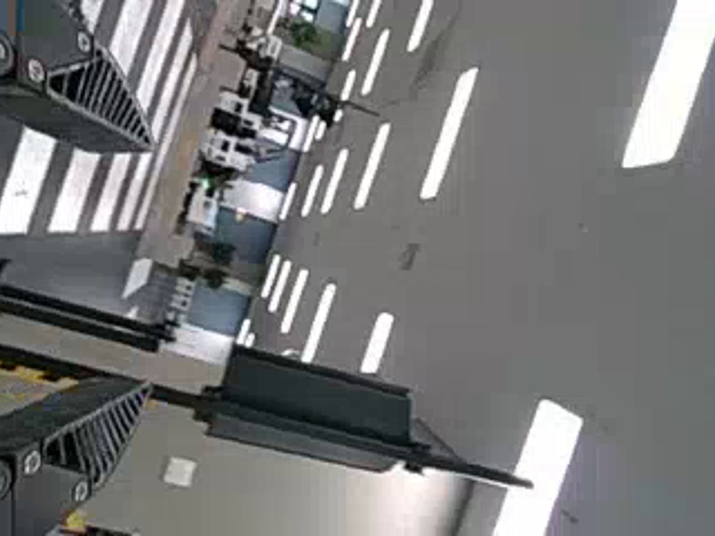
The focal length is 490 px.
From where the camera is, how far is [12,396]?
1.955 metres

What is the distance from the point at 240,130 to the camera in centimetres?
842.8

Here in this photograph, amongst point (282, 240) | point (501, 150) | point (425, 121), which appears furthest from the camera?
point (282, 240)

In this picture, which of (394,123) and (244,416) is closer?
(244,416)

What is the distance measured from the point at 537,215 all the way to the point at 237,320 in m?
9.690

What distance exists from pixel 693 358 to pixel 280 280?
340.20 inches

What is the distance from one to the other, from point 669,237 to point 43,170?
2.927 meters

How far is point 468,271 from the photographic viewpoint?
3379 mm

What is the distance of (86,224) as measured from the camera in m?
3.385

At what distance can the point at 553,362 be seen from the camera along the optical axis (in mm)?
2396

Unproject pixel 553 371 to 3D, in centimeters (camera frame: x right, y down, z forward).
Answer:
(92.5, 49.6, 237.8)

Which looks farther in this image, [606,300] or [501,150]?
[501,150]

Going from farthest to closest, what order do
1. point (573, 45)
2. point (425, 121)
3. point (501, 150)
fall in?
point (425, 121) > point (501, 150) > point (573, 45)

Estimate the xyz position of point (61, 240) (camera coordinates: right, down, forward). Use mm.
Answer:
(-1939, -183, 3011)

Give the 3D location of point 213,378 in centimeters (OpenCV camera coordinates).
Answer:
(-73.8, 56.5, 242.0)

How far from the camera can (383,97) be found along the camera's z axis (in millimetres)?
7051

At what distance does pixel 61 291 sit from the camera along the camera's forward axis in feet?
11.040

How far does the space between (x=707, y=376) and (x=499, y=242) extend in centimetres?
154.8

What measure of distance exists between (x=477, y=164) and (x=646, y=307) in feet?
6.531

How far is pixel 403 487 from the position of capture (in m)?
2.484

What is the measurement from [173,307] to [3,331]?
29.968 ft

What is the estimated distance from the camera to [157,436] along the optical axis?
2143 mm

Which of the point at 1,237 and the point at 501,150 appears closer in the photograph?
the point at 1,237
